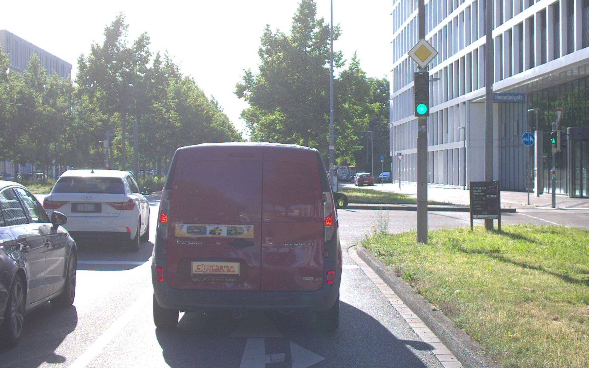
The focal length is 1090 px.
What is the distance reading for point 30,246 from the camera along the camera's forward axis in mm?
9427

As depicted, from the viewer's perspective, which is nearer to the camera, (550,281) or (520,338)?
(520,338)

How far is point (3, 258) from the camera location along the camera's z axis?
8843 millimetres

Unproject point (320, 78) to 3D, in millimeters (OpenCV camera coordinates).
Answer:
(1487, -6011, 62651)

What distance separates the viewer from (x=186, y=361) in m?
8.79

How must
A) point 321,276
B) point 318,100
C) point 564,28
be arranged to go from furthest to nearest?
point 318,100 > point 564,28 > point 321,276

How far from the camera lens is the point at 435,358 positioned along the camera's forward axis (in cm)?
916

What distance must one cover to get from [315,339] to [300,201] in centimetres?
127

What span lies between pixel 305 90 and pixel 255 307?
54.4 m

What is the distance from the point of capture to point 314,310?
9536 millimetres

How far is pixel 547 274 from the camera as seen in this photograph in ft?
48.4

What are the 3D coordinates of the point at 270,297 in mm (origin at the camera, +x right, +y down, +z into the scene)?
(-214, 984, 9485)

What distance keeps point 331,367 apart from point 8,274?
8.72 ft

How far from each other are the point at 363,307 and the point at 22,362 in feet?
15.9

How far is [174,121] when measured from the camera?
73410 millimetres

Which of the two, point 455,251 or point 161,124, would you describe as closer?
point 455,251

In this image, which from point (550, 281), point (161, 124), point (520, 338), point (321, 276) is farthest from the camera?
point (161, 124)

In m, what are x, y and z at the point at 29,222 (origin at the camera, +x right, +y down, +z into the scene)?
(-2.40, 0.35, 9.89)

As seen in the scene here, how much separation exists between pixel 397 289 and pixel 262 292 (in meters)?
4.79

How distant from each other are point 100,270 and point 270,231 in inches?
268

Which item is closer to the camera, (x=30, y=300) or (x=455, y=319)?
(x=30, y=300)

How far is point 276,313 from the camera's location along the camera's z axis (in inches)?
372

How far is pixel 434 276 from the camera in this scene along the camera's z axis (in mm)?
14041
